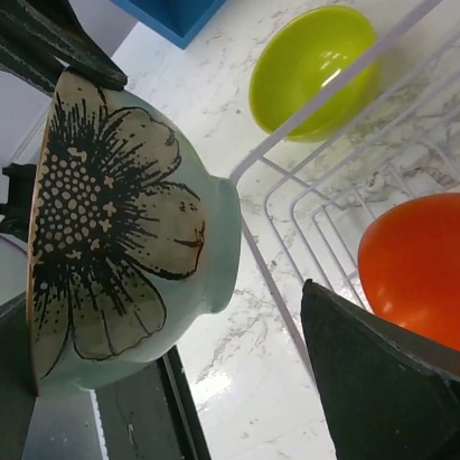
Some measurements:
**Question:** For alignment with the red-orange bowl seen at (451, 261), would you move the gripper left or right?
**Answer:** Right.

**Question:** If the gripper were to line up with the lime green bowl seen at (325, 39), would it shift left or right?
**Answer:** Right.

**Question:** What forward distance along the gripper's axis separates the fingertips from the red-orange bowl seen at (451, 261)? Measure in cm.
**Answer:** 3.6 cm.

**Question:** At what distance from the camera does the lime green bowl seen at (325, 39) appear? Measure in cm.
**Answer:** 37.1 cm.

